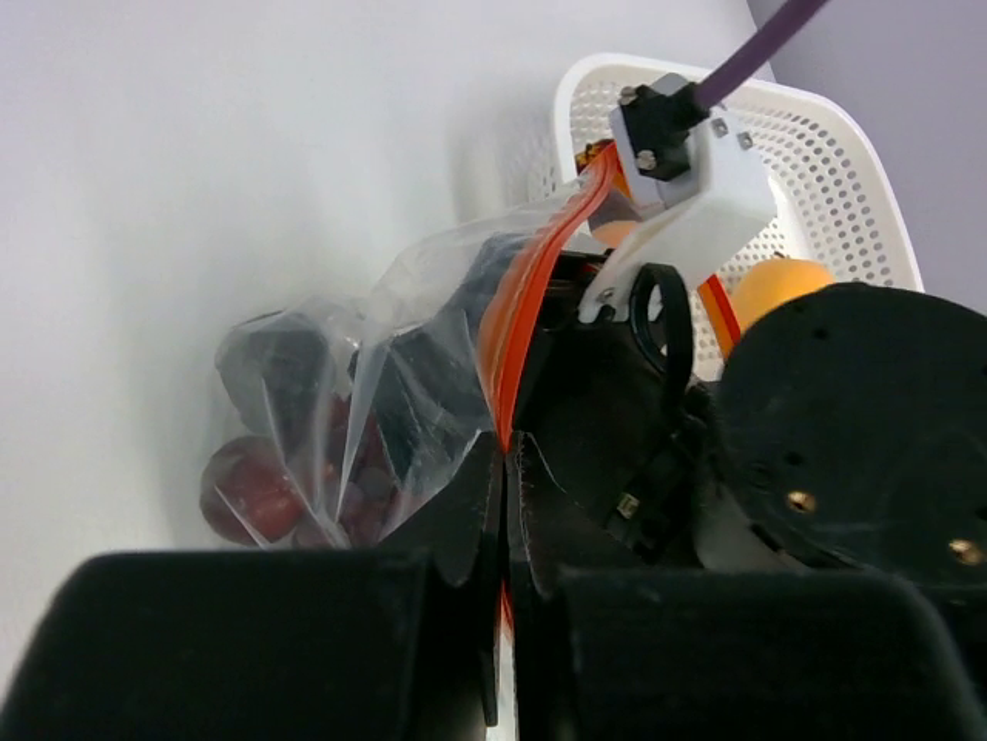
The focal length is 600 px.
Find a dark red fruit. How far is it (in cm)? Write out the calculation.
Pixel: (249, 487)
Opposite edges: (204, 516), (288, 473)
Apparent size = √((288 - 204)² + (516 - 473)²) = 94 px
True size ≈ 4.6 cm
Depth = focal length · true size / apparent size = 600 · 4.6 / 94 = 29.4 cm
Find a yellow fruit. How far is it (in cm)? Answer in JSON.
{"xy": [776, 281], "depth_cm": 45.6}
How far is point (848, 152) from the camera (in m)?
0.536
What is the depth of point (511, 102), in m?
0.466
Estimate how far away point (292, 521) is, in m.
0.304
